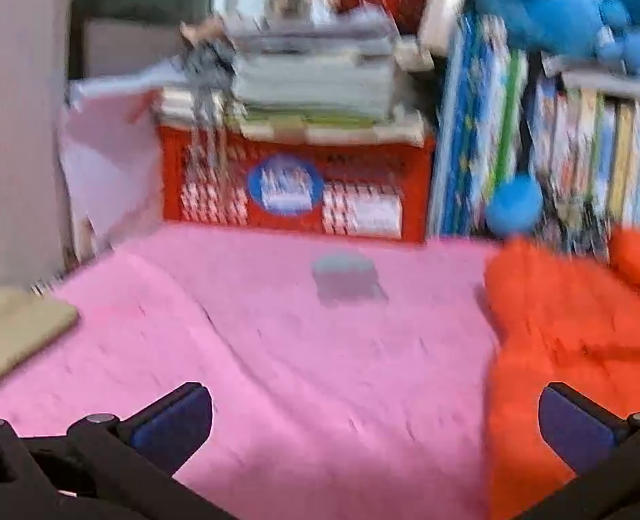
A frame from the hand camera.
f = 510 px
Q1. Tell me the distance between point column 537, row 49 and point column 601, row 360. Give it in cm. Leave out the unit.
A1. 43

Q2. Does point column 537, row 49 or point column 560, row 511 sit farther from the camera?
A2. point column 537, row 49

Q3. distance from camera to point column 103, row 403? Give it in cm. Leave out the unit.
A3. 29

